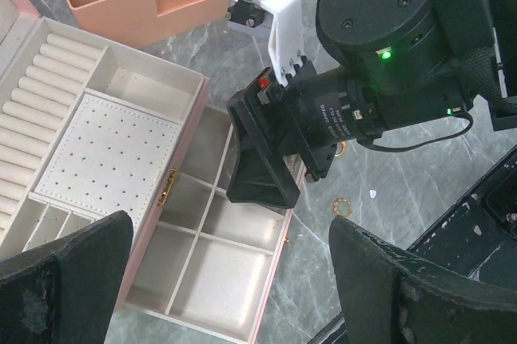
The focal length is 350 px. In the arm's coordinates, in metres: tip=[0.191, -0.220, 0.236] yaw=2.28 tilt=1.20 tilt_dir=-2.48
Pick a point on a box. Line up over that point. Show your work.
Box: pixel (88, 136)
Spot straight below the gripper: (209, 259)
Gap right in the picture ≈ -0.115 m
Gap up in the picture ≈ 0.099 m
Picture right, in the arm's axes = (cos(yaw), sin(yaw)) = (cos(2.28), sin(2.28)) = (-0.651, 0.759)
Picture up, in the arm's axes = (-sin(yaw), cos(yaw)) = (-0.759, -0.651)
Move = gap right × picture right + gap up × picture up = -0.115 × (-0.651, 0.759) + 0.099 × (-0.759, -0.651) = (0.000, -0.152) m
New position = tip + move = (0.191, -0.220) + (0.000, -0.152) = (0.191, -0.372) m
Distance to move = √(0.000² + (-0.152)²) = 0.152 m
Lined up before the move (within 0.02 m)? 0.152 ≥ 0.02, so no
